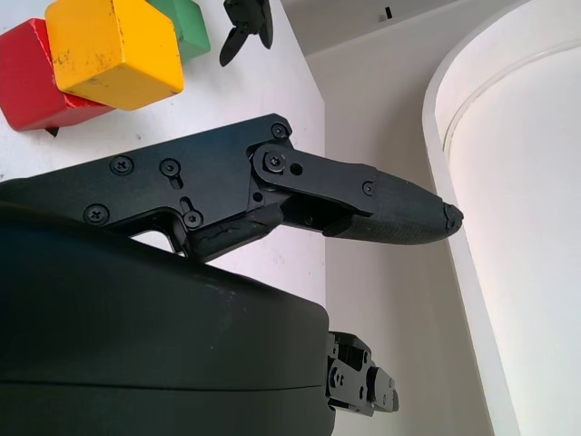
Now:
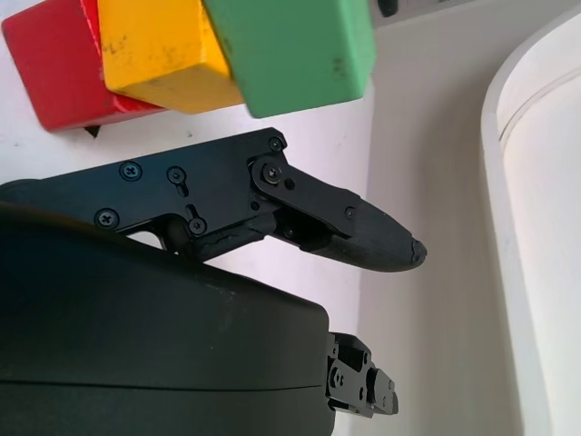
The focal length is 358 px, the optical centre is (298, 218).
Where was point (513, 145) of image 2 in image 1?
[457, 142]
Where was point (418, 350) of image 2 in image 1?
[390, 338]
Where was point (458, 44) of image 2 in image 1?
[399, 58]
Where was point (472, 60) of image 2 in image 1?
[413, 70]
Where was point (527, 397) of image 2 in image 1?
[485, 361]
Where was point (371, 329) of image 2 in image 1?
[345, 324]
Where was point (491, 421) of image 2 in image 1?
[462, 394]
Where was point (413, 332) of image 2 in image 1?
[384, 322]
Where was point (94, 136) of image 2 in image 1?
[54, 136]
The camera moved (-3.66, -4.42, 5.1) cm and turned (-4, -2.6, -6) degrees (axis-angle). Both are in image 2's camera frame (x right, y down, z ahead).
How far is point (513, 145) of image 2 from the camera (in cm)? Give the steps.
In image 1: (457, 142)
Lens distortion: small
Corrected for the turn = (457, 142) rotated by (4, 2.6, 6) degrees = (488, 132)
Parallax in x = 488 − 513 = -25 px
Pixels from centre = 488 − 298 = 190 px
Depth = (focal length × move right − pixels from centre × move ahead) ÷ parallax = (358 × (-3.66) − 190 × 5.1) ÷ (-25) = (-1310.28 − 969) ÷ (-25) = -2279.28 ÷ (-25) = 91.2 cm
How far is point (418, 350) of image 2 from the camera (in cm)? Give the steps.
In image 1: (390, 338)
Lens distortion: small
Corrected for the turn = (390, 338) rotated by (4, 2.6, 6) degrees = (394, 322)
Parallax in y = 322 − 350 = -28 px
Pixels from centre = 322 − 218 = 104 px
Depth = (focal length × move down − pixels from centre × move ahead) ÷ parallax = (358 × (-4.42) − 104 × 5.1) ÷ (-28) = (-1582.36 − 530.4) ÷ (-28) = -2112.76 ÷ (-28) = 75.5 cm
